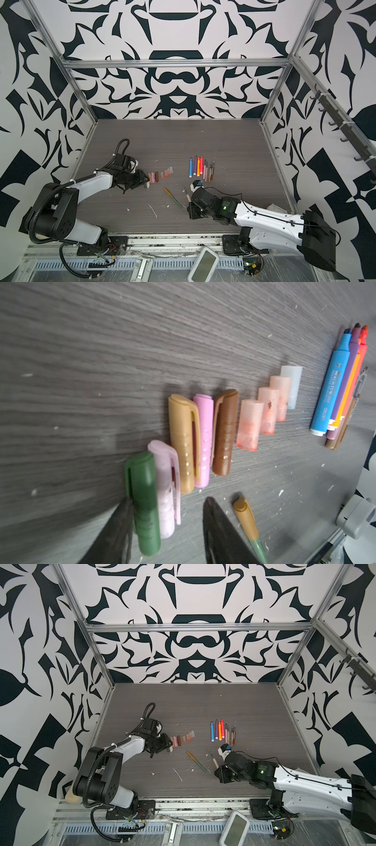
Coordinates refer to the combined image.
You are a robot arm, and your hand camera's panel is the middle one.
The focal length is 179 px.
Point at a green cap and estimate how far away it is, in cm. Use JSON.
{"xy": [144, 503], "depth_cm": 9.3}
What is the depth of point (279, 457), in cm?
20.0
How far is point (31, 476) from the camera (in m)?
0.075
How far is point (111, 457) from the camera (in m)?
0.092
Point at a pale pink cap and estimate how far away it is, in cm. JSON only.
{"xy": [164, 489], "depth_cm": 10.0}
